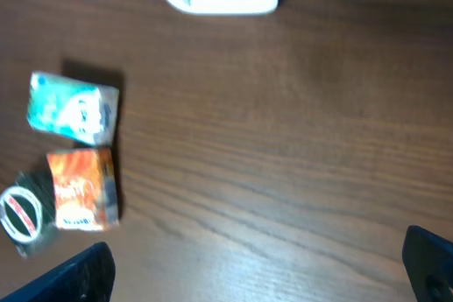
- Determine whether the green packet at x=72, y=105 is positioned to the right of the gripper in the frame.
A: No
B: Yes
- A
- How far forward must the end effector still travel before its fingertips draw level with the green packet at x=72, y=105?
A: 161 mm
B: 255 mm
- A
